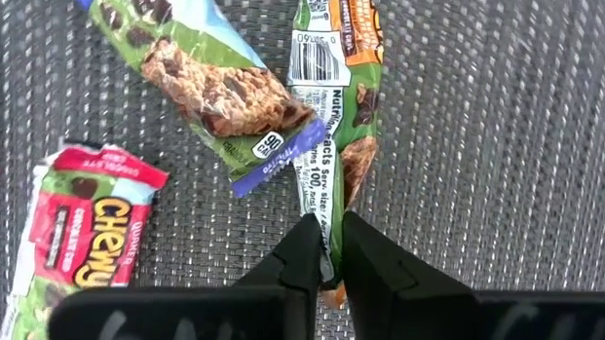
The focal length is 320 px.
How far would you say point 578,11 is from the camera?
0.430ft

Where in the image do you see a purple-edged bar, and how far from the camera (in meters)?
(208,88), 0.104 meters

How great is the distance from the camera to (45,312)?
10.8 centimetres

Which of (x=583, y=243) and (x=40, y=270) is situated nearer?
(x=40, y=270)

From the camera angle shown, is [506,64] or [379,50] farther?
[506,64]

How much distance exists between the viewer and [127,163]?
0.111 metres

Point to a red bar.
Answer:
(73,229)

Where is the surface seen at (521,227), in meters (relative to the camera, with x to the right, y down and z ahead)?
(0.098, 0.026, 0.139)

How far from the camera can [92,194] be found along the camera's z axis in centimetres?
10.7

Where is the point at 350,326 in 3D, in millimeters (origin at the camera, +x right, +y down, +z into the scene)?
(21, 70, 140)

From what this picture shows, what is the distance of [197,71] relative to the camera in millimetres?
104

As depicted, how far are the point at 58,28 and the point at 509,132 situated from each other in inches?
7.32

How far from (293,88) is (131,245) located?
0.083 m

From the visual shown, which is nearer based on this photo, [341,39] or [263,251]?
[341,39]

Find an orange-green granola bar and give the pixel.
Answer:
(337, 111)

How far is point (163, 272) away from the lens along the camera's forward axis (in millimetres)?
132

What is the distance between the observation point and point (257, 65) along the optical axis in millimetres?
106

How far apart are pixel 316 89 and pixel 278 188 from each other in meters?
0.045

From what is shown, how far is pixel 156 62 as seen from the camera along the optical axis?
0.104 meters

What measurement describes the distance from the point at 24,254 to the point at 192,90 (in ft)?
0.264
